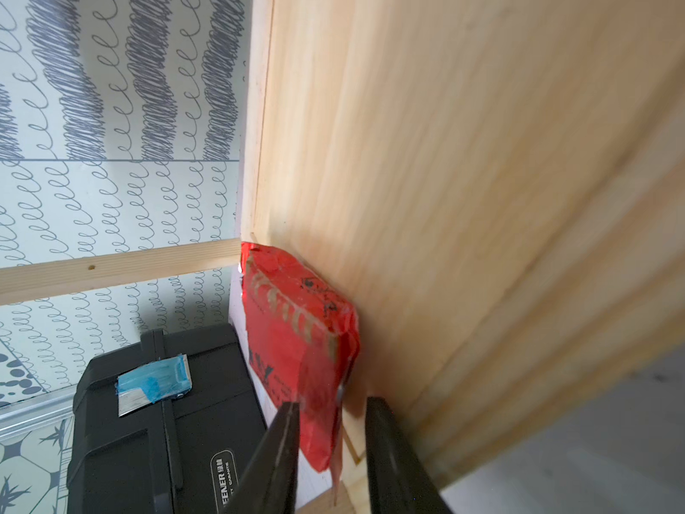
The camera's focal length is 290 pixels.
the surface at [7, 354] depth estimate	350 millimeters
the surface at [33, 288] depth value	149 millimeters
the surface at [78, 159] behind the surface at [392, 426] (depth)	166 millimeters
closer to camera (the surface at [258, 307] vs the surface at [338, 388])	the surface at [338, 388]
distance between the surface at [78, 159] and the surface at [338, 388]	309 millimeters
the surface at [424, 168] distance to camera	72 millimeters
